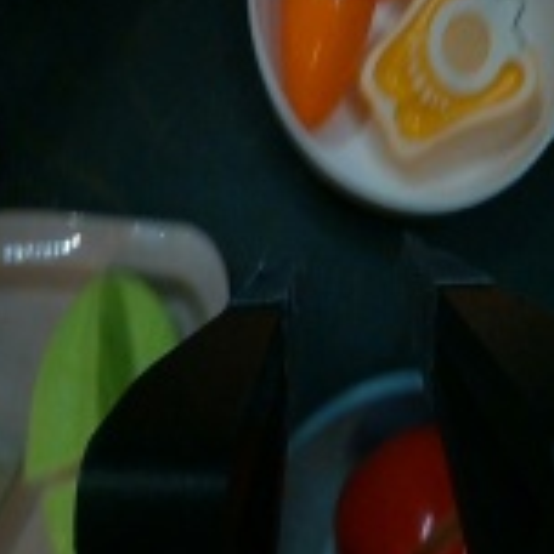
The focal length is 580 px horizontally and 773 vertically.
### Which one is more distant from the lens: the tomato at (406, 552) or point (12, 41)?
point (12, 41)

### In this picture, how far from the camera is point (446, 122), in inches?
about 8 in

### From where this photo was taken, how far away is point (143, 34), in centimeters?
about 23 cm

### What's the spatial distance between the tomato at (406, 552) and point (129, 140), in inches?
about 6 in

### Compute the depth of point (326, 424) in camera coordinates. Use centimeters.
about 20 cm

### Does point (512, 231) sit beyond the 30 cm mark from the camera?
no

